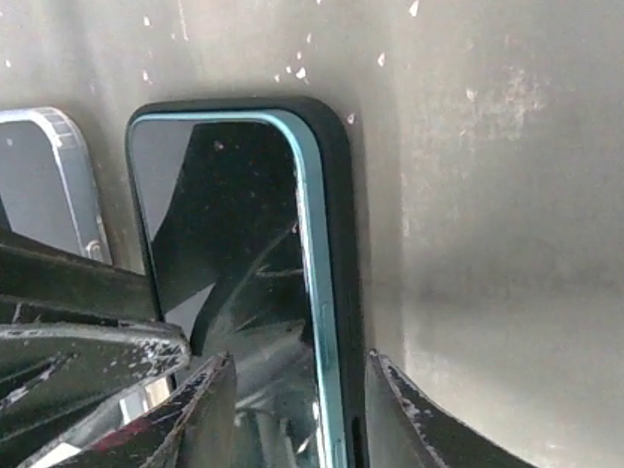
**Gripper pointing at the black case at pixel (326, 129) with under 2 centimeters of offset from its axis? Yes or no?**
no

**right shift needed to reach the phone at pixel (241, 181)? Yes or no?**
no

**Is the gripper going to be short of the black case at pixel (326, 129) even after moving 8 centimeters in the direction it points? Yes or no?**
no

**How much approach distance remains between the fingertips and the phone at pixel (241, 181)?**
3.5 centimeters

